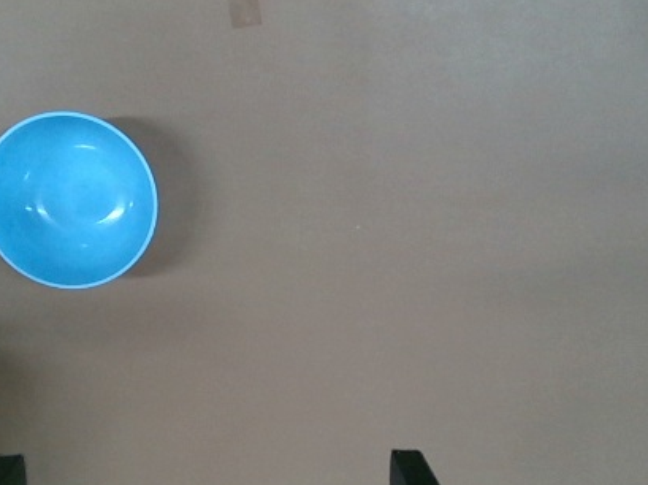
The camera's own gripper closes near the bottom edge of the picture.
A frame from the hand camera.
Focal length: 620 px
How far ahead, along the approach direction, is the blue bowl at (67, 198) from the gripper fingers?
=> About 345 mm
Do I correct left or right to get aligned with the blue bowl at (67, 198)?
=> Left
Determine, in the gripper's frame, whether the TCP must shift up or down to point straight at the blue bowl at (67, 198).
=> Up
